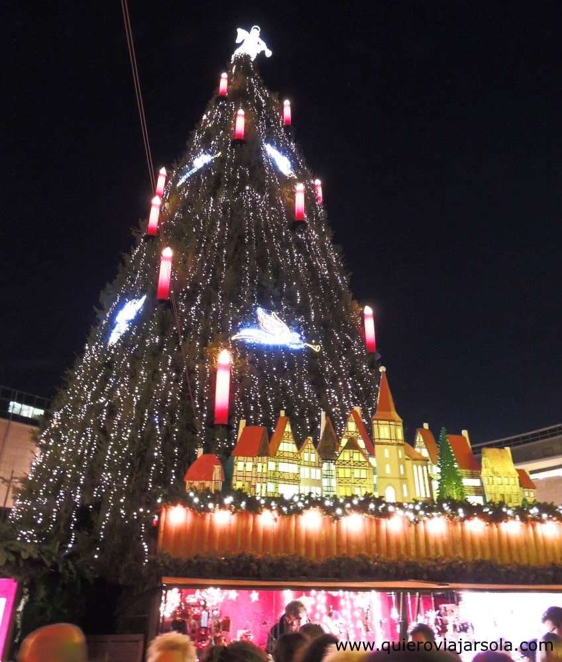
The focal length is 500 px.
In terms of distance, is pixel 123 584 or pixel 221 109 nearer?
pixel 123 584

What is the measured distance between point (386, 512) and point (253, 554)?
2.70 metres

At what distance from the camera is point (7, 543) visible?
24.5 feet

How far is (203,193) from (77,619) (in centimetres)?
1473

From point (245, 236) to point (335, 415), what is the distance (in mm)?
7201

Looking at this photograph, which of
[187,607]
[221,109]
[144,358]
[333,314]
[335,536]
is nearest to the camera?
[187,607]

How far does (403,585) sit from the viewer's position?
26.3 feet

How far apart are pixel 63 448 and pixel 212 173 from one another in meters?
11.8

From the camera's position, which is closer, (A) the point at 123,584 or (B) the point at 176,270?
(A) the point at 123,584

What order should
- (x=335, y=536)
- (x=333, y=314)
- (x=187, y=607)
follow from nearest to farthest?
(x=187, y=607) → (x=335, y=536) → (x=333, y=314)

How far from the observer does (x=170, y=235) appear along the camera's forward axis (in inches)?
704

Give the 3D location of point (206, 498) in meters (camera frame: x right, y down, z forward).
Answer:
(-1.39, 3.12, 9.22)

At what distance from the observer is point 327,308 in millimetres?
17844

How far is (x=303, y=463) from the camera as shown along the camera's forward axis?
10.5 metres

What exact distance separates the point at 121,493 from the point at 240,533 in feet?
12.2

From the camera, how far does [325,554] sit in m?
9.20

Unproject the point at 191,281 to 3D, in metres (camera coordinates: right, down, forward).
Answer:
(-2.93, -1.65, 16.31)

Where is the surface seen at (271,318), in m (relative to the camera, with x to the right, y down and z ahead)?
(-0.30, -0.39, 15.67)

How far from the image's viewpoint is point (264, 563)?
8805 mm

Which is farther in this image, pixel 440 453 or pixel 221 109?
pixel 221 109

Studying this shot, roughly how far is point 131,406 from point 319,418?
546cm

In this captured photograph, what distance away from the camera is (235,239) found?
1758cm

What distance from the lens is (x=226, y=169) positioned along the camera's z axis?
1966 cm
